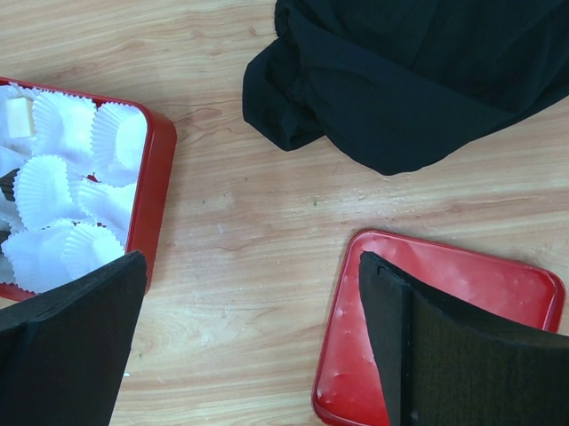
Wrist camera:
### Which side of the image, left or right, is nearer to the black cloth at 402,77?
right

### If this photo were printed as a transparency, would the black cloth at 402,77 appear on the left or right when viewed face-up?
right

